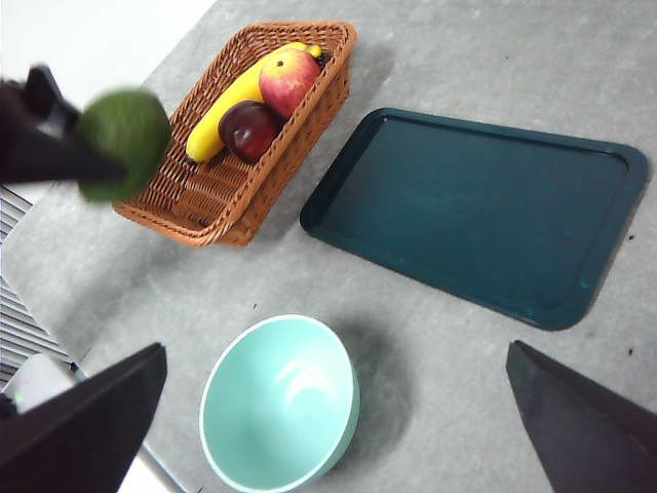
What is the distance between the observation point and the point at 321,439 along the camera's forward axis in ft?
1.13

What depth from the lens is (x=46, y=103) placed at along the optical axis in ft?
0.98

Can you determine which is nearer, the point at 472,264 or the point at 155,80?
the point at 472,264

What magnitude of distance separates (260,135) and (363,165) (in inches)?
4.46

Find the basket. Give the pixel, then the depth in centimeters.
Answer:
(269, 177), 46.0 centimeters

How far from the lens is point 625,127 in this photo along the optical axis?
374mm

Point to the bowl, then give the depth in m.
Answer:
(279, 403), 0.374 m

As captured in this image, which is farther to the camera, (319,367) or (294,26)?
(294,26)

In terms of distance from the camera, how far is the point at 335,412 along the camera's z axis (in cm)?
35.1

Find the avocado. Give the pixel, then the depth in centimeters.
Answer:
(125, 142), 28.0 centimeters

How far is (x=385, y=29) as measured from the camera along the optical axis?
57.3 centimetres

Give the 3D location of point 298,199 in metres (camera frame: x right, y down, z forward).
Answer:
(-0.040, -0.048, 0.486)

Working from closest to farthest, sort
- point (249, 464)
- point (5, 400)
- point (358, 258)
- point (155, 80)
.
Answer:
point (249, 464), point (358, 258), point (5, 400), point (155, 80)

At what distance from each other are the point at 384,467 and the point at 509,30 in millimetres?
436

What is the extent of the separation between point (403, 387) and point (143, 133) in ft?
0.82

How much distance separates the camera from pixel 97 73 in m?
0.76

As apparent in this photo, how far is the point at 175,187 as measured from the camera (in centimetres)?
55.5

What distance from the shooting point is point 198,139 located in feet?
1.72

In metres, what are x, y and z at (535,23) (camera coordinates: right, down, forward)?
(0.202, -0.226, 0.473)

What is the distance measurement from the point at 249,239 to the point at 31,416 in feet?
1.31

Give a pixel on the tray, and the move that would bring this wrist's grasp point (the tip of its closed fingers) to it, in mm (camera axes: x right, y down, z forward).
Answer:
(482, 216), offset (120, -54, 260)
